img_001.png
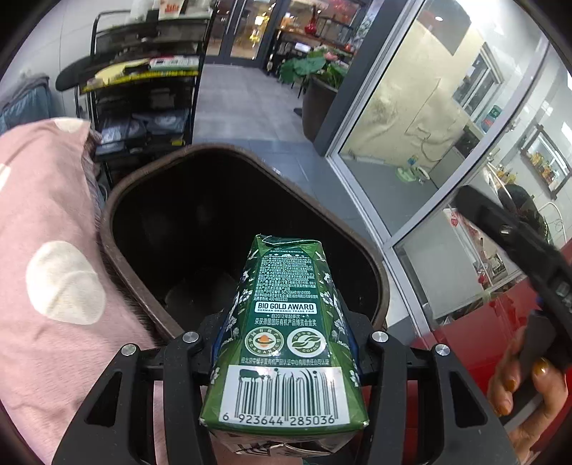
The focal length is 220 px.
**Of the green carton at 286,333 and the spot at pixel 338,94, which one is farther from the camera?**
The spot at pixel 338,94 is the more distant one.

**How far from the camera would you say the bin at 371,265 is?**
Its depth is about 0.243 m.

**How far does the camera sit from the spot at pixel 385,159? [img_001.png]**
The depth is 1.700 m.

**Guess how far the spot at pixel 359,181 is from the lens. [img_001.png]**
1.404 m from the camera.

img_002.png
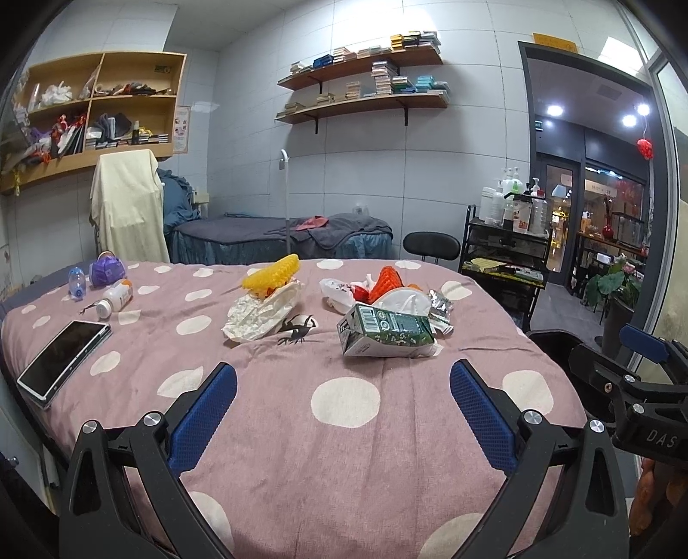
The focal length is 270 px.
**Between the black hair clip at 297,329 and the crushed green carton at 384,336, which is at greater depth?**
The black hair clip.

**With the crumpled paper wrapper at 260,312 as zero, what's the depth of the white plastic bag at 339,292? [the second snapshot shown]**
Roughly 0.073 m farther from the camera.

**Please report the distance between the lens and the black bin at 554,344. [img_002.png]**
0.462 m, roughly.

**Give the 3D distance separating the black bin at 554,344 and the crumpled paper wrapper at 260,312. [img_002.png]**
It comes to 0.622 m.

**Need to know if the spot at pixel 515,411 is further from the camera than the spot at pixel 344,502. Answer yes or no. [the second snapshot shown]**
no

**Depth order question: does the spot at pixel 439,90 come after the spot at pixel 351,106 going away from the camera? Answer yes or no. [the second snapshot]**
no

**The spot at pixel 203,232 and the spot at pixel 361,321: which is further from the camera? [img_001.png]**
That's the spot at pixel 203,232.

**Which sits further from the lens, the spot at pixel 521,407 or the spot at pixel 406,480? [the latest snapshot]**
The spot at pixel 521,407, it's more distant.

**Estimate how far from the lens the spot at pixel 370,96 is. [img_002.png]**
1.229 m from the camera.

